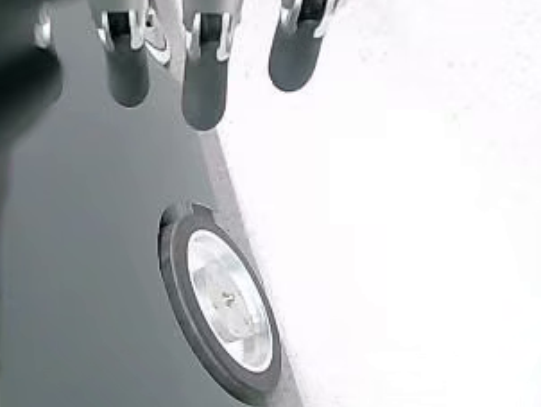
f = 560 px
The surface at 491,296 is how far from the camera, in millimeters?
600 millimeters
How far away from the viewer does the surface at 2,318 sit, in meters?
0.271 meters
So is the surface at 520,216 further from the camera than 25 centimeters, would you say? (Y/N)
Y
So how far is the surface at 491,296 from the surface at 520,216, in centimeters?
8.4 centimeters
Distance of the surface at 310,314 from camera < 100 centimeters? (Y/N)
Y
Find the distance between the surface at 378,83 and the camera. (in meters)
0.751 meters
